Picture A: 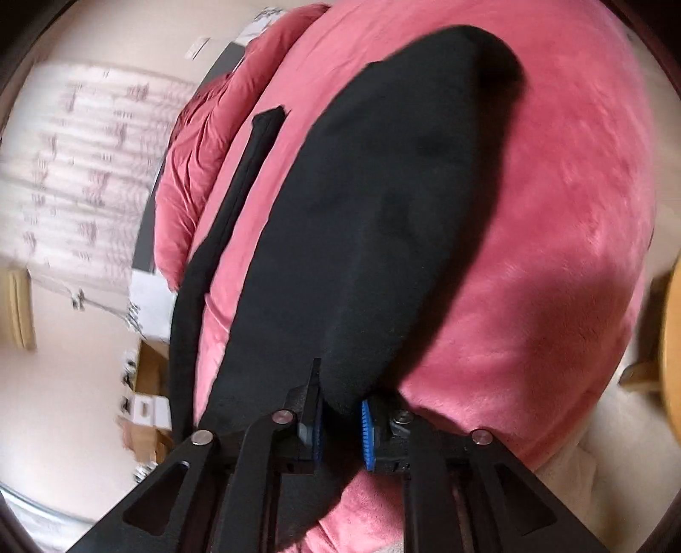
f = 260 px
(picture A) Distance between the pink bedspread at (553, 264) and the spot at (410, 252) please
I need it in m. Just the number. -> 0.058
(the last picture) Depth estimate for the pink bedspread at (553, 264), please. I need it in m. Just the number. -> 0.068
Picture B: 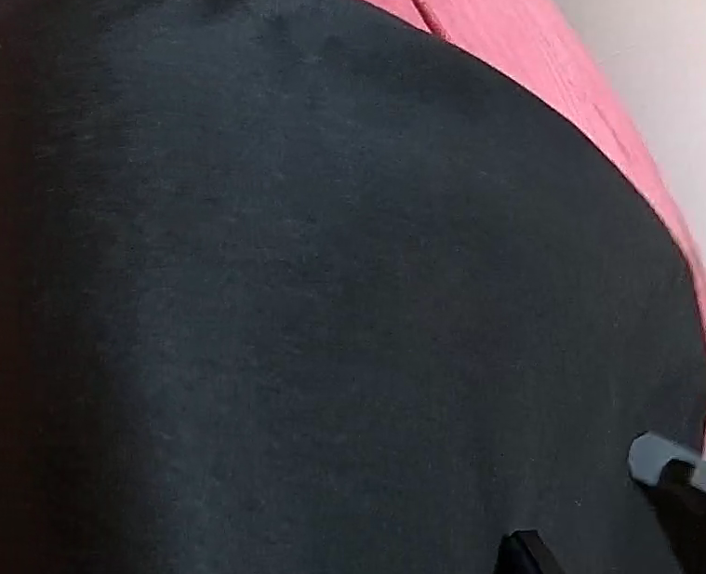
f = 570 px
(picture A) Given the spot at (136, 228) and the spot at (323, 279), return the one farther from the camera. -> spot at (136, 228)
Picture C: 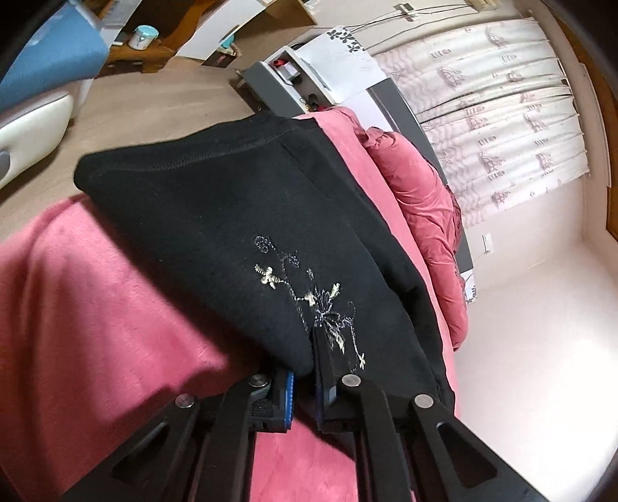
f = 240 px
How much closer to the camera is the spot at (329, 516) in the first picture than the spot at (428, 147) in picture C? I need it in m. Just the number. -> 1.341
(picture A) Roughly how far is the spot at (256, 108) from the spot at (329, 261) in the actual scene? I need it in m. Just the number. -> 0.863
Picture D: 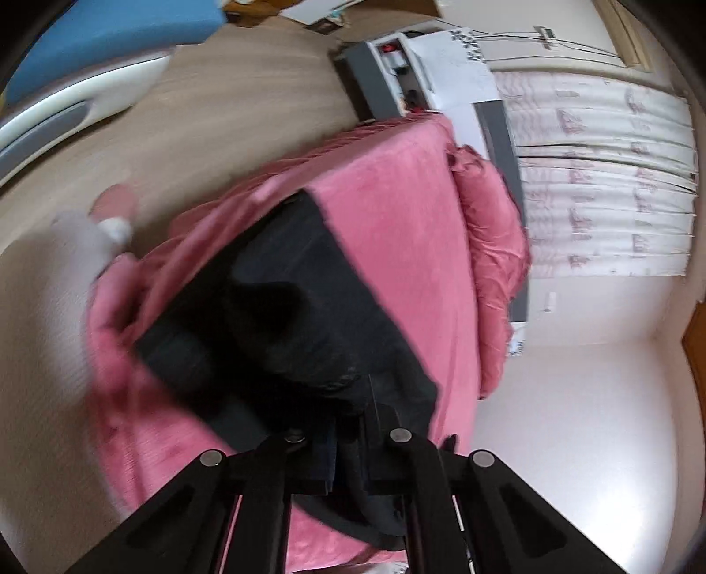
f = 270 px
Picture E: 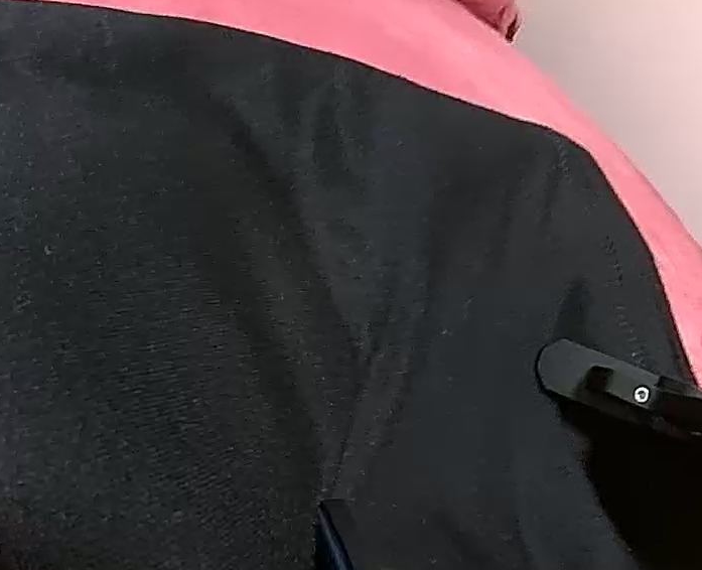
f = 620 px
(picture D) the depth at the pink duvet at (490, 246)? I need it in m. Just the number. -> 1.155
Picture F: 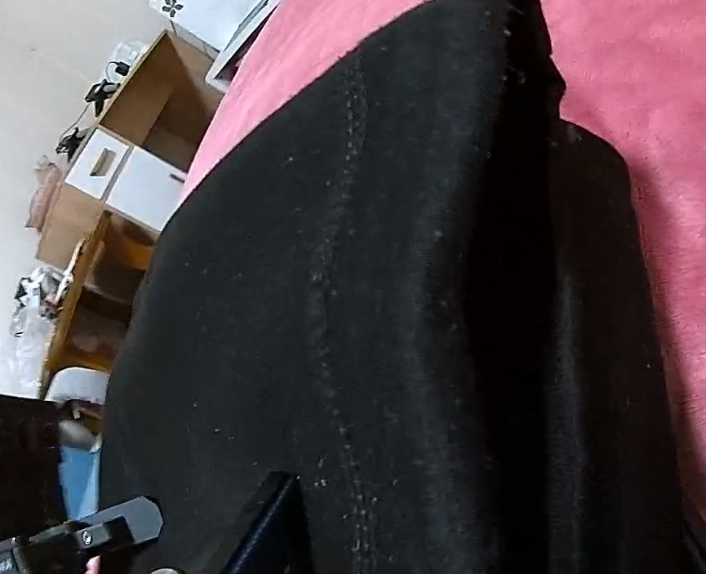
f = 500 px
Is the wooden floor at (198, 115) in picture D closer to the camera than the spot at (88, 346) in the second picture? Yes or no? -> No
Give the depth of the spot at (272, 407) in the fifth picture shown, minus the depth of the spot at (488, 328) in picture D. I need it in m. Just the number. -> -1.295
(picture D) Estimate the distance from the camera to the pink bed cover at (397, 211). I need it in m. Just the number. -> 0.415
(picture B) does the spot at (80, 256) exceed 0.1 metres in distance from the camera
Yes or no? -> No
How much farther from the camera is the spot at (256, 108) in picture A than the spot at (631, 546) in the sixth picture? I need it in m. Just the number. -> 0.627
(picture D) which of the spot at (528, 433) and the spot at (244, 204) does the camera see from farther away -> spot at (528, 433)
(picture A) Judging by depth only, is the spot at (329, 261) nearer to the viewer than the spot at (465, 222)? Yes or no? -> No
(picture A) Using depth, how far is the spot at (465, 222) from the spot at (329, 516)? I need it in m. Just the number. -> 0.171
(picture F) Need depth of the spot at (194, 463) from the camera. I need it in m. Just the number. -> 0.154
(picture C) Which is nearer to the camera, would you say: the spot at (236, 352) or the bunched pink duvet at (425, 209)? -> spot at (236, 352)
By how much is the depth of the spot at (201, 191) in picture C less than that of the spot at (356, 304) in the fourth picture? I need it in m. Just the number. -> 0.040
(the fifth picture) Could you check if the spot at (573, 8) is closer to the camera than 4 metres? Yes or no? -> Yes
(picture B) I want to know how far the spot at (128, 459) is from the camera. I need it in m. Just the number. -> 0.065
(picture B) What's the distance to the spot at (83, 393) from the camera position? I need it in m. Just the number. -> 0.067
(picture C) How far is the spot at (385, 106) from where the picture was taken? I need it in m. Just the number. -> 1.338
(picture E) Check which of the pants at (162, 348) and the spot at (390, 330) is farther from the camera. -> spot at (390, 330)
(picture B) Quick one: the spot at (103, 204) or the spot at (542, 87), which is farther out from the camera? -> spot at (542, 87)
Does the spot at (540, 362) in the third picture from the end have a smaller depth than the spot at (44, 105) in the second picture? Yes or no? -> No
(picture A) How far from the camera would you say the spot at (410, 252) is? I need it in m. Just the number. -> 0.104
